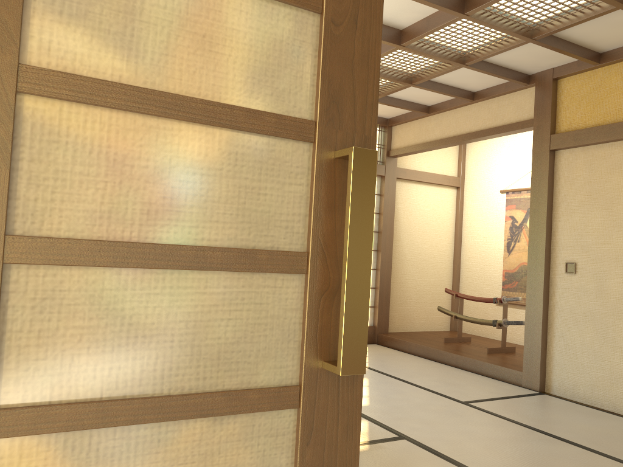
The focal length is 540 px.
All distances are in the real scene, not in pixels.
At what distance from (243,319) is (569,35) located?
4.53 metres

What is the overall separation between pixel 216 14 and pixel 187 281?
1.10ft

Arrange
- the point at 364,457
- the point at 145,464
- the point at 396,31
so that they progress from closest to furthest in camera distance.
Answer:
the point at 145,464
the point at 364,457
the point at 396,31

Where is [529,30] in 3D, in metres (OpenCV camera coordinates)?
(1.67, -1.56, 4.15)

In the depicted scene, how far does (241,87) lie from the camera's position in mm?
692

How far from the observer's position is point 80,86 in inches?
23.4

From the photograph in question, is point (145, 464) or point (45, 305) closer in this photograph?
point (45, 305)

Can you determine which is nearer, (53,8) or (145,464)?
(53,8)

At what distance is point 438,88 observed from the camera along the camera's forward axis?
18.5ft

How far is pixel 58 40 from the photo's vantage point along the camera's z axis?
23.2 inches

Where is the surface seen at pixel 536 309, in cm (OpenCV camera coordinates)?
(208, 71, 499)

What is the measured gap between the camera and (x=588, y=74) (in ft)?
15.7

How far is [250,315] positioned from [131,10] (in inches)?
15.5

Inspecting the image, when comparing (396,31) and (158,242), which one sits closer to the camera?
(158,242)

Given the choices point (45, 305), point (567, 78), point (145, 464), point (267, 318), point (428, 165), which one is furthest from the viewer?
point (428, 165)

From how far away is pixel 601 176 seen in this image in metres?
4.62

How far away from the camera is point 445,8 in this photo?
12.3 ft

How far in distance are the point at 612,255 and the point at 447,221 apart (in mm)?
3388

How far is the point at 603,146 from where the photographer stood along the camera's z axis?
15.1 ft

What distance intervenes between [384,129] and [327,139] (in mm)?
6700

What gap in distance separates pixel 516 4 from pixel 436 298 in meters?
4.70

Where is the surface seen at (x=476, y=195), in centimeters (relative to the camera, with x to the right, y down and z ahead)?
(234, -54, 766)

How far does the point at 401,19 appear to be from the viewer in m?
4.28
